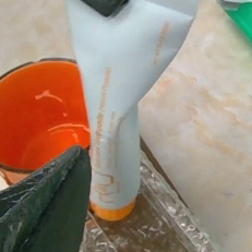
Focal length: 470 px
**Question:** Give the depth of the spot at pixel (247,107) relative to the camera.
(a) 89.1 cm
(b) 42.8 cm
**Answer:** b

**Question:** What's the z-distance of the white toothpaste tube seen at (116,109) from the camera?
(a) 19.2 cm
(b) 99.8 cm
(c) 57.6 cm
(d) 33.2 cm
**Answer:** a

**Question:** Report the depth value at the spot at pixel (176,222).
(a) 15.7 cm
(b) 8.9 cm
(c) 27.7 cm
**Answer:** c

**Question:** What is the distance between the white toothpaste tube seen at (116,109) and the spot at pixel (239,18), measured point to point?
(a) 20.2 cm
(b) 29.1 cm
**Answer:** b

